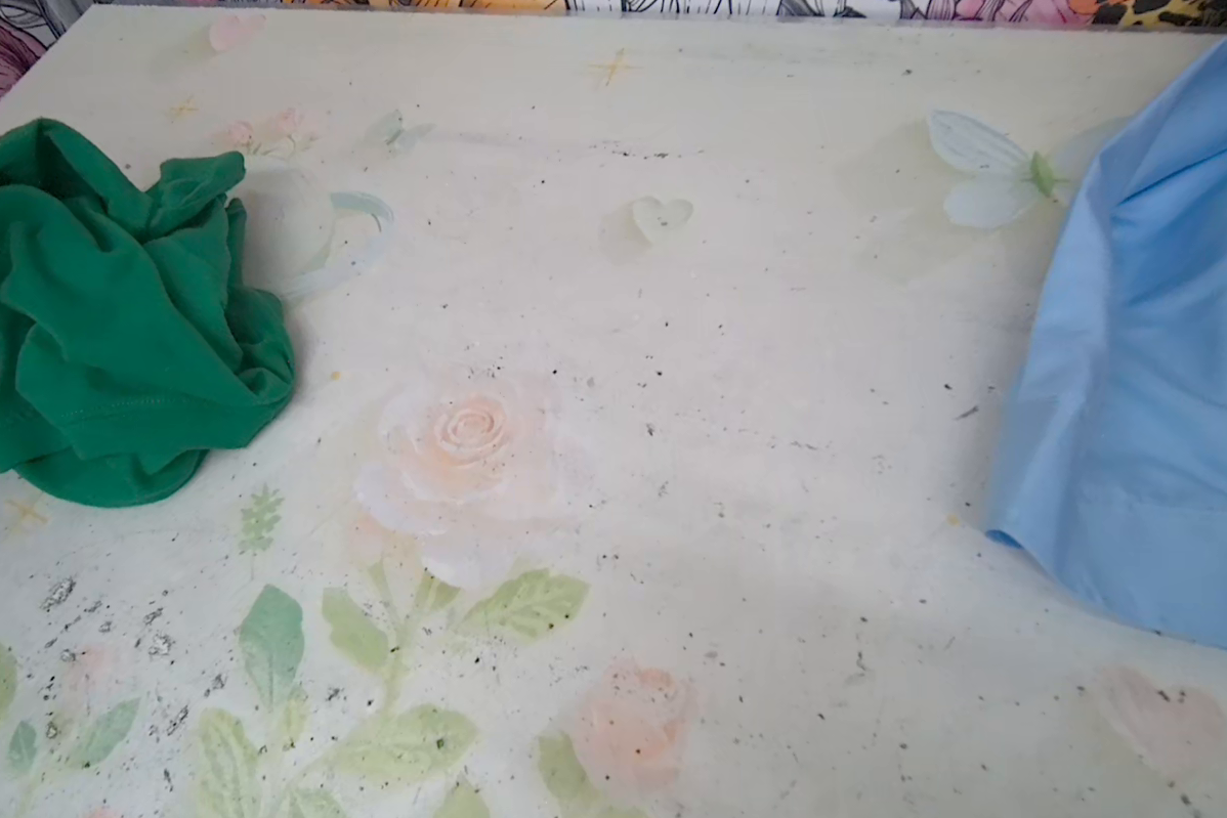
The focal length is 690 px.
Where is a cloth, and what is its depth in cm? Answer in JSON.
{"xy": [78, 352], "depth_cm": 31.2}
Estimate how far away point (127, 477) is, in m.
0.347
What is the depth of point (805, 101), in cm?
40.1
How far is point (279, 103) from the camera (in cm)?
50.4
